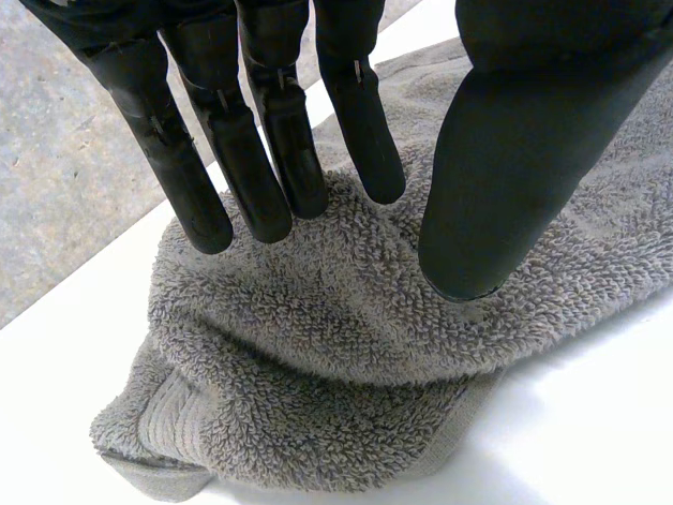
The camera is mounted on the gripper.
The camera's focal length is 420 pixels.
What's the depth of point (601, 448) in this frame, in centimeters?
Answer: 24.1 cm.
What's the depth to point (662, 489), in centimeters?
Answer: 22.3 cm.
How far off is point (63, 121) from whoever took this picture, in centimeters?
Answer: 55.5 cm.
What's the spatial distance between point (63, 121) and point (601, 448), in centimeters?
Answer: 66.9 cm.
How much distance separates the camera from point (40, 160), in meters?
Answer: 0.549 m.
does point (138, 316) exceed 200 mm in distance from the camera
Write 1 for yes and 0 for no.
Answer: 1
